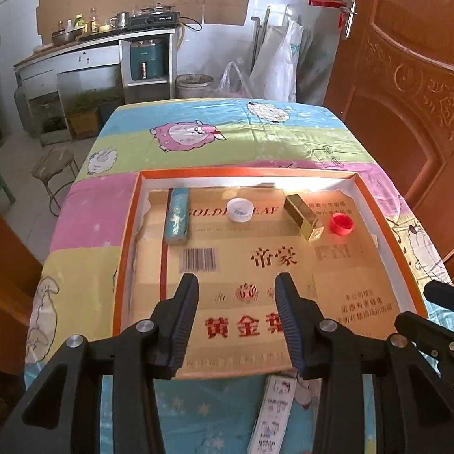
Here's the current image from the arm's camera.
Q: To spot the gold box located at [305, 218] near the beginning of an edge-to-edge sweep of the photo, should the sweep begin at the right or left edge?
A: right
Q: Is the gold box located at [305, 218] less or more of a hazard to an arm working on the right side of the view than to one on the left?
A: more
